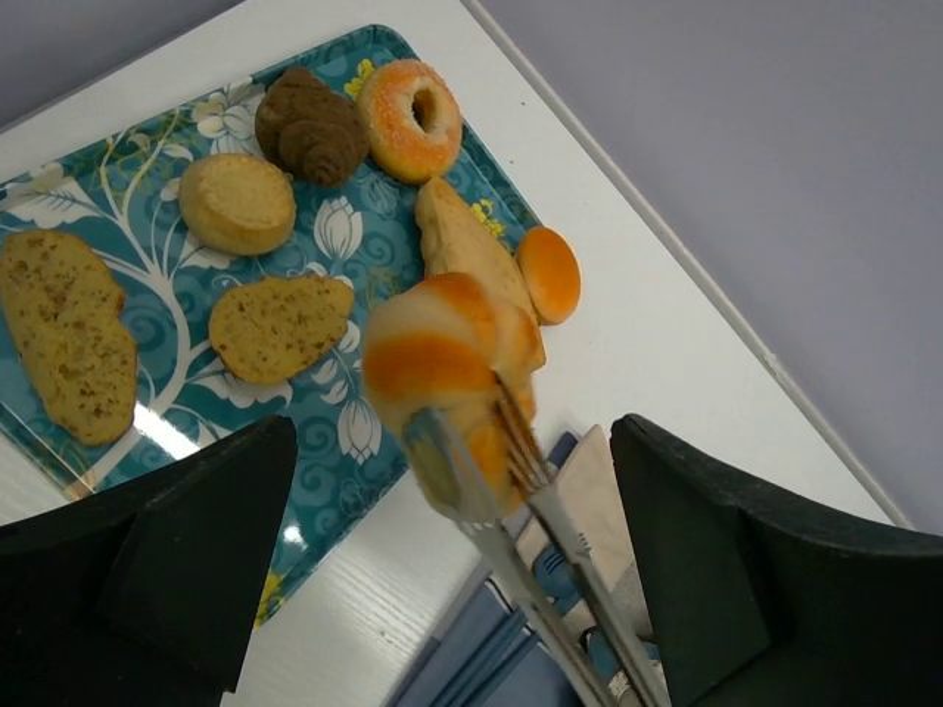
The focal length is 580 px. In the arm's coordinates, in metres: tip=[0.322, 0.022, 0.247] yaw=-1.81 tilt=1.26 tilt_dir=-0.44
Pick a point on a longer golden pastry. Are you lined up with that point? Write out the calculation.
Longer golden pastry: at (469, 251)
Spot straight below the gripper: (256, 494)
Gap right in the image ≈ 0.111 m
Gap up in the image ≈ 0.165 m
Image right, in the arm's axes = (cos(yaw), sin(yaw)) = (cos(-1.81), sin(-1.81)) = (-0.237, -0.972)
Image up, in the arm's axes = (-sin(yaw), cos(yaw)) = (0.972, -0.237)
Move = gap right × image right + gap up × image up = 0.111 × (-0.237, -0.972) + 0.165 × (0.972, -0.237) = (0.134, -0.147) m
Goal = tip + move = (0.322, 0.022) + (0.134, -0.147) = (0.456, -0.125) m
Length of the move = √(0.134² + (-0.147)²) = 0.199 m
Lined up (within 0.02 m)? 0.199 ≥ 0.02, so no
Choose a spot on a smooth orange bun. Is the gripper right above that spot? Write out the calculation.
Smooth orange bun: at (550, 274)
Spot straight below the gripper: (256, 494)
Gap right in the image ≈ 0.186 m
Gap up in the image ≈ 0.168 m
Image right, in the arm's axes = (cos(yaw), sin(yaw)) = (cos(-1.81), sin(-1.81)) = (-0.237, -0.972)
Image up, in the arm's axes = (-sin(yaw), cos(yaw)) = (0.972, -0.237)
Move = gap right × image right + gap up × image up = 0.186 × (-0.237, -0.972) + 0.168 × (0.972, -0.237) = (0.119, -0.221) m
Goal = tip + move = (0.322, 0.022) + (0.119, -0.221) = (0.441, -0.199) m
Length of the move = √(0.119² + (-0.221)²) = 0.251 m
Lined up (within 0.02 m)? 0.251 ≥ 0.02, so no
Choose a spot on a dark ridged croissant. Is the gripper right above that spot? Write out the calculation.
Dark ridged croissant: at (311, 124)
Spot straight below the gripper: (256, 494)
Gap right in the image ≈ -0.006 m (measured in the arm's xy plane; from this camera angle, the point appears right of the landing spot)
Gap up in the image ≈ 0.212 m
Image right, in the arm's axes = (cos(yaw), sin(yaw)) = (cos(-1.81), sin(-1.81)) = (-0.237, -0.972)
Image up, in the arm's axes = (-sin(yaw), cos(yaw)) = (0.972, -0.237)
Move = gap right × image right + gap up × image up = -0.006 × (-0.237, -0.972) + 0.212 × (0.972, -0.237) = (0.207, -0.044) m
Goal = tip + move = (0.322, 0.022) + (0.207, -0.044) = (0.529, -0.022) m
Length of the move = √(0.207² + (-0.044)²) = 0.212 m
Lined up (within 0.02 m)? 0.212 ≥ 0.02, so no
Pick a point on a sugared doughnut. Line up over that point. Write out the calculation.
Sugared doughnut: at (411, 118)
Spot straight below the gripper: (256, 494)
Gap right in the image ≈ 0.068 m
Gap up in the image ≈ 0.265 m
Image right, in the arm's axes = (cos(yaw), sin(yaw)) = (cos(-1.81), sin(-1.81)) = (-0.237, -0.972)
Image up, in the arm's axes = (-sin(yaw), cos(yaw)) = (0.972, -0.237)
Move = gap right × image right + gap up × image up = 0.068 × (-0.237, -0.972) + 0.265 × (0.972, -0.237) = (0.241, -0.129) m
Goal = tip + move = (0.322, 0.022) + (0.241, -0.129) = (0.563, -0.107) m
Length of the move = √(0.241² + (-0.129)²) = 0.273 m
Lined up before the move (within 0.02 m)? 0.273 ≥ 0.02, so no
